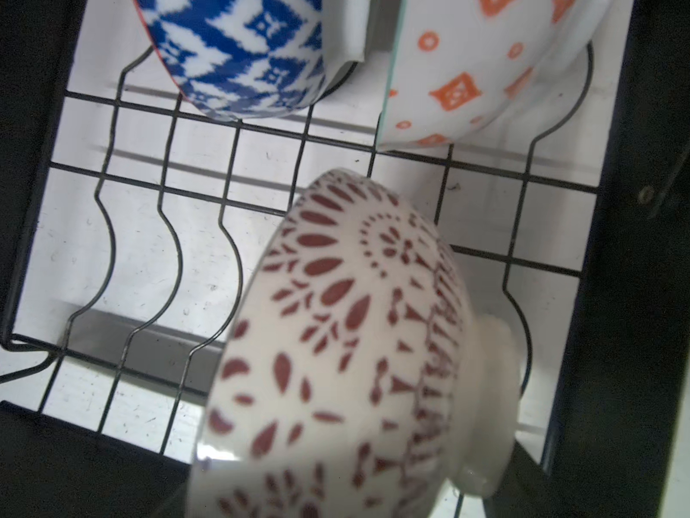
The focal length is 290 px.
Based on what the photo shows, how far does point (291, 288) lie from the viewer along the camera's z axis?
0.058 metres

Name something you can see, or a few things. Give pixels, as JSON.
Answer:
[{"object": "maroon-patterned bowl", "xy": [351, 358]}]

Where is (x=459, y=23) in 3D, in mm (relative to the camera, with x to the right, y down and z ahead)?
(26, -49, 62)

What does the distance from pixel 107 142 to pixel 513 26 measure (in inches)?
8.72

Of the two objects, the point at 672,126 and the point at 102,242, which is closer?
the point at 672,126

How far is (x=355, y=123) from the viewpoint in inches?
6.12

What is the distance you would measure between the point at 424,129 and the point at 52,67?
19.8 cm

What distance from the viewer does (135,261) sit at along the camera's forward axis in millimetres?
183

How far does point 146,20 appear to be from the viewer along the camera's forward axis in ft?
0.269

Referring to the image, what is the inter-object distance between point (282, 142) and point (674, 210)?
16.7cm

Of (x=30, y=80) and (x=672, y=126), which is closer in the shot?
(x=672, y=126)

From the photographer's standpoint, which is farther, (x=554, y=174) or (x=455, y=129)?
(x=554, y=174)

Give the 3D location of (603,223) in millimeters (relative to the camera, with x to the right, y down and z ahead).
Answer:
(112, -14, 115)

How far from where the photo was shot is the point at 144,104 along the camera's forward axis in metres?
0.183

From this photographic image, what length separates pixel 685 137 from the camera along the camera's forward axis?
8.2 centimetres

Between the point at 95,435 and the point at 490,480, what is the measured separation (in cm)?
18.8

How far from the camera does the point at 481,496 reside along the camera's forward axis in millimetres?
69

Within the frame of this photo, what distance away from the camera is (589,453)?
4.08 inches
